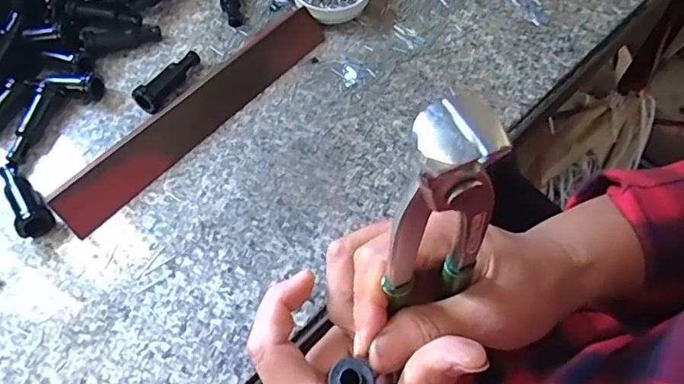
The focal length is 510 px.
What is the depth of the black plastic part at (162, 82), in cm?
42.9
